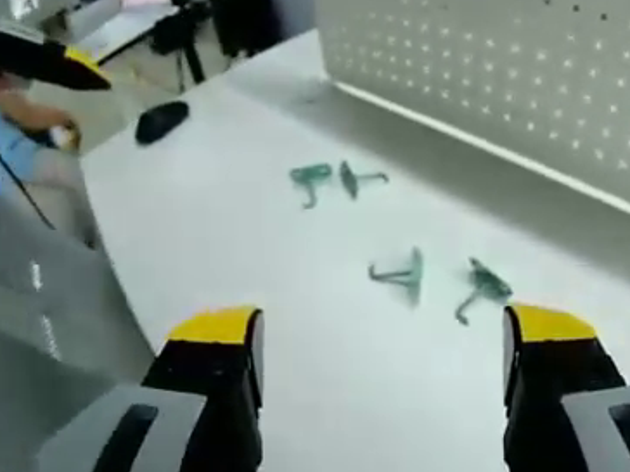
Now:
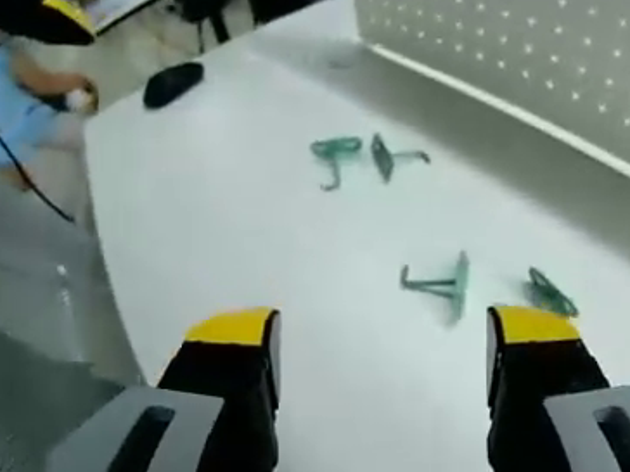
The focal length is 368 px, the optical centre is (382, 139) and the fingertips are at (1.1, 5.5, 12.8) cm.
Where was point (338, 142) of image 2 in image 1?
[312, 169]
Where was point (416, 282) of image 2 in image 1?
[381, 274]
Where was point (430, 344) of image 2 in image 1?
[396, 335]
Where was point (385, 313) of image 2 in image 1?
[356, 309]
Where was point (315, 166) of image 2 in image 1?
[293, 190]
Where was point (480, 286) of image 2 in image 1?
[435, 278]
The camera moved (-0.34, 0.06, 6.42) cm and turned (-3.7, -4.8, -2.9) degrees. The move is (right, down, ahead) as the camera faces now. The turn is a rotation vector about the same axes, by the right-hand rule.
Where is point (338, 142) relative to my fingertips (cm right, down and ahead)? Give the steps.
Same point in image 1: (312, 169)
Lens distortion: small
Without the rotation = (312, 169) rotated by (3.7, 4.8, 2.9) degrees = (343, 142)
Shift in x = 343 - 338 = 5 px, too small to triangulate
Estimated depth: about 31.2 cm
Right of the camera = (x - centre x) * depth / focal length = (338 - 382) * 31.2 / 368 = -3.7 cm
Down from the camera = (y - centre y) * depth / focal length = (142 - 139) * 31.2 / 368 = 0.3 cm
Offset = (right, down, depth) - fingertips = (-3.7, 0.3, 31.2) - (1.1, 5.5, 12.8) = (-4.8, -5.2, 18.4) cm
Would the fingertips close on that exact spot? no
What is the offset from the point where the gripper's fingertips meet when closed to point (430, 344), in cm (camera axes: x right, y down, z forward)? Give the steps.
Same point in image 1: (396, 335)
Lens distortion: too large to triangulate
Estimated depth: about 18.9 cm
Right of the camera: about 2.8 cm
Down from the camera: about 12.0 cm
Offset = (right, down, depth) - fingertips = (2.8, 12.0, 18.9) - (1.1, 5.5, 12.8) = (1.7, 6.5, 6.1) cm
Would the fingertips close on that exact spot? no
